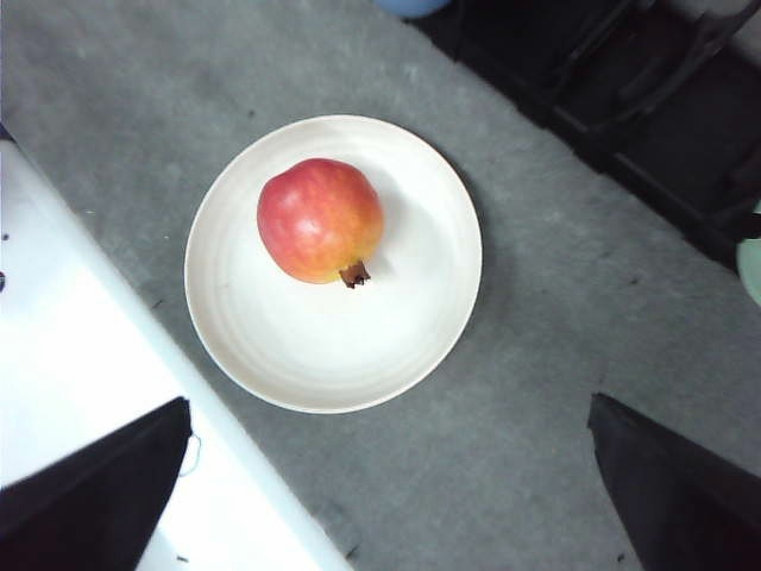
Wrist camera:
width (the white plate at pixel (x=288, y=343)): 20 cm.
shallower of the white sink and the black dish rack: The black dish rack.
